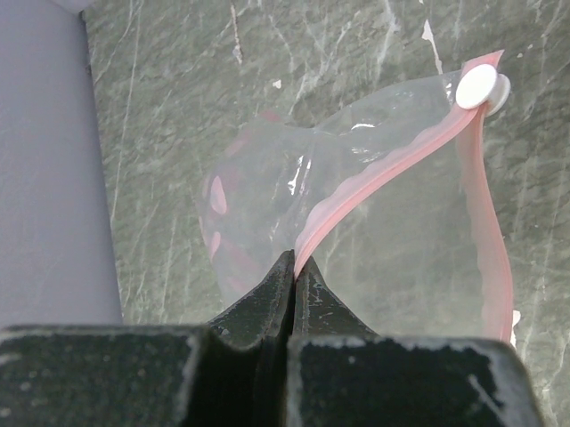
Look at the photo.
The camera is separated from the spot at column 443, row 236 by 36cm.
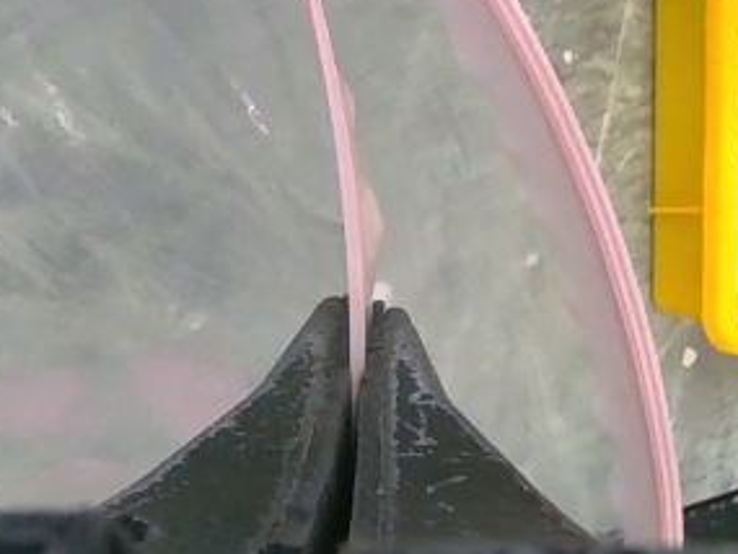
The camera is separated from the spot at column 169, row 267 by 42cm.
